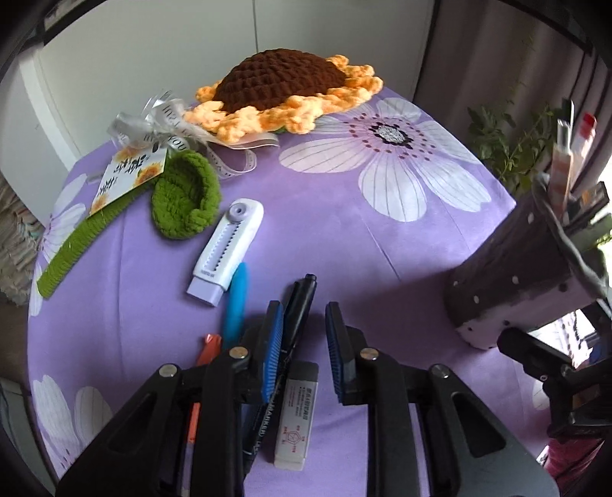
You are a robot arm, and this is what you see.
Estimate the true distance between the white correction tape at (227, 250) and the orange pen at (206, 346). 5.9 cm
From where this photo was taken, how far away is the point at (259, 280)? 14.5 cm
Looking at this photo, what's the depth of the white eraser at (296, 414)? 9.6 cm
distance camera the crocheted sunflower at (290, 88) 16.2 cm
